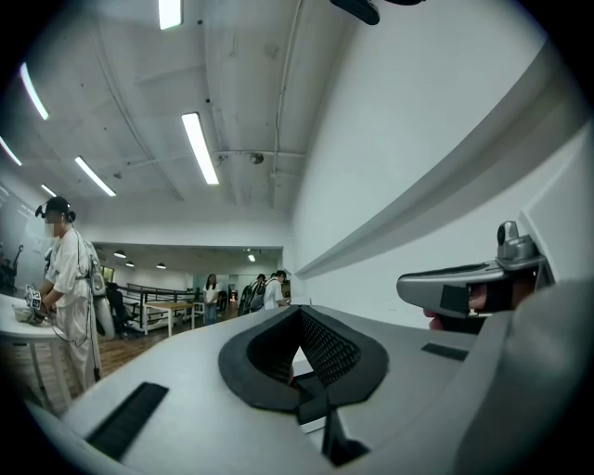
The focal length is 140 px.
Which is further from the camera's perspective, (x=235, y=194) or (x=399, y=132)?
(x=235, y=194)

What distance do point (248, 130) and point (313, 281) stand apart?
2.463 metres

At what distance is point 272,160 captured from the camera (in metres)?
2.124

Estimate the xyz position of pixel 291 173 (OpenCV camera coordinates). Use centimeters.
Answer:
(-10.7, -112.1, 232.0)

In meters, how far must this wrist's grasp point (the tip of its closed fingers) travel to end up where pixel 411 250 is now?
0.731

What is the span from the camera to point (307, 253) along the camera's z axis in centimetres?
183.6

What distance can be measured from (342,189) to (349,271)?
67.7 cm

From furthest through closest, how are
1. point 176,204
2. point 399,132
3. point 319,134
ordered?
point 176,204 > point 319,134 > point 399,132

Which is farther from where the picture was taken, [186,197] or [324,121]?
[186,197]

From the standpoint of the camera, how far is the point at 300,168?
2235mm

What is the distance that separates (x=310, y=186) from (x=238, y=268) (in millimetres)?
3901

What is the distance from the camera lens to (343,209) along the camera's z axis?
0.954 meters

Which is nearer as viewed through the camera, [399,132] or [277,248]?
[399,132]

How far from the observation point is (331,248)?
1150 millimetres

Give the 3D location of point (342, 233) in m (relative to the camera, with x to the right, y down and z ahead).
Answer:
(0.316, -0.027, 0.961)

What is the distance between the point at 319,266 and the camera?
5.985 feet

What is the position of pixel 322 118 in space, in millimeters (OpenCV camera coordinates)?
(268, -1303, 1253)

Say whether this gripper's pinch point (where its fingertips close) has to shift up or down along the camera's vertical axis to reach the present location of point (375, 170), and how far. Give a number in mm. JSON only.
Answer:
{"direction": "up", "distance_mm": 397}

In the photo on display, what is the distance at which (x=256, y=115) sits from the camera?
4.879 feet

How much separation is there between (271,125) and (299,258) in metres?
2.072

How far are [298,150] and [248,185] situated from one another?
4.216 feet

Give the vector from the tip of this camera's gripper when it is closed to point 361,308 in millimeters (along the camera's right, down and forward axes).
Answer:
(475, 492, 840)

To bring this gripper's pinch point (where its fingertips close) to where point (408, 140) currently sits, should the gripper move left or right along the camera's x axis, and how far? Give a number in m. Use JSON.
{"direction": "right", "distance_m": 0.436}

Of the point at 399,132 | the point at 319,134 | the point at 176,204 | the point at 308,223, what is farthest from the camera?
the point at 176,204

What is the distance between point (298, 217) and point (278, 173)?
81.8cm

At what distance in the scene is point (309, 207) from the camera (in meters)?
1.781

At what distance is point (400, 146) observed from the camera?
0.454 m
